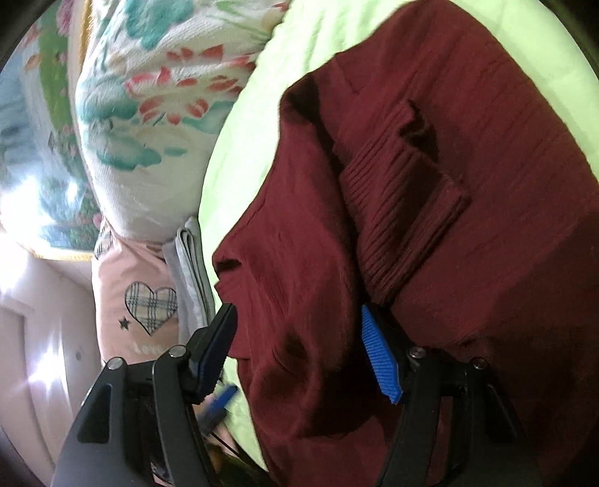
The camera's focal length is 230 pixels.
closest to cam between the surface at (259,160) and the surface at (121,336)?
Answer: the surface at (259,160)
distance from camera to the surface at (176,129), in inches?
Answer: 14.7 inches
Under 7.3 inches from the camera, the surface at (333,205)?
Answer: yes
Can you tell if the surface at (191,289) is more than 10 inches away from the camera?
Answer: yes
